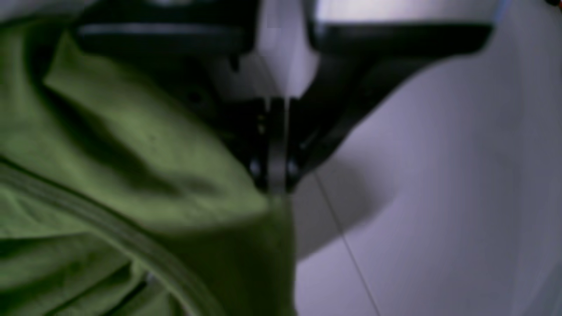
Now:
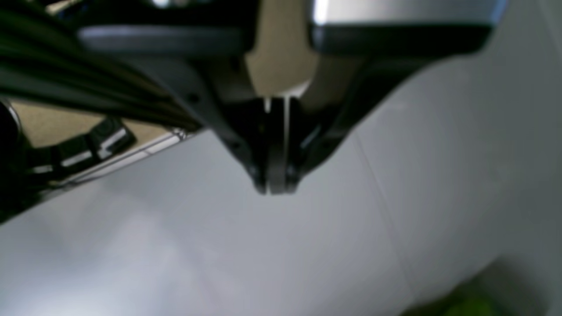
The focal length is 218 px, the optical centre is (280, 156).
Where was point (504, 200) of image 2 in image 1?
out of view
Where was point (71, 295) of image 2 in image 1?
out of view
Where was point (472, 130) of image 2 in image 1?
out of view
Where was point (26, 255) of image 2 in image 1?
out of view
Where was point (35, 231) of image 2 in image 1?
out of view
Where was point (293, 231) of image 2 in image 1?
out of view
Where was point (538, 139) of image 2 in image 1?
out of view
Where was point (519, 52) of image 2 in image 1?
out of view
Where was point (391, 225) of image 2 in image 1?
out of view
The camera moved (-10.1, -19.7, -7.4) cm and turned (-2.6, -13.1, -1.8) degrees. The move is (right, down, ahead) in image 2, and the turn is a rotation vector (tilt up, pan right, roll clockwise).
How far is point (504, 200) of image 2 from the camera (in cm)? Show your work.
Match in image 1: out of view, so can't triangulate
Depth ≈ 22.3 cm
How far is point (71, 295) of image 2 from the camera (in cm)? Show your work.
Match in image 1: out of view, so can't triangulate
Depth ≈ 17.9 cm
